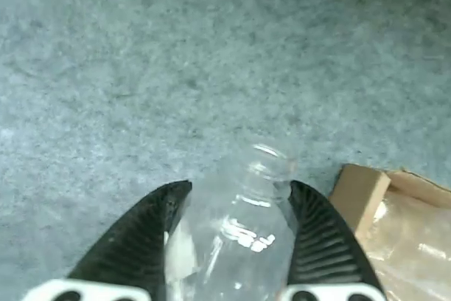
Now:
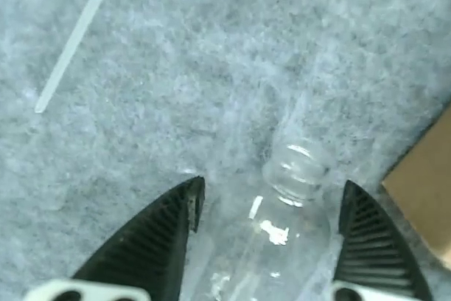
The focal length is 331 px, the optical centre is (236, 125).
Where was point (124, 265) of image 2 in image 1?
on the gripper
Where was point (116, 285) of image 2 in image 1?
on the gripper
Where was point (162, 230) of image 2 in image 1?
on the gripper
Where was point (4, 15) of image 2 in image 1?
out of view
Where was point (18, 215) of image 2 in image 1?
out of view
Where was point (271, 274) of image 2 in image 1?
out of view
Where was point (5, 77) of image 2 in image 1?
out of view
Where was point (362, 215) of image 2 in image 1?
on the gripper
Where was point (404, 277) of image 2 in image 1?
on the gripper
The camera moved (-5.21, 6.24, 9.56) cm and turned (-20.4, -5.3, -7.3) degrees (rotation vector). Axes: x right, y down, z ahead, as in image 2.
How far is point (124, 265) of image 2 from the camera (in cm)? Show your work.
Match in image 1: it moves with the camera, so can't triangulate
Depth by eye ≈ 8.1 cm
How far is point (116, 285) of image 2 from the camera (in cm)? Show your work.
Match in image 1: it moves with the camera, so can't triangulate
Depth by eye ≈ 7.4 cm
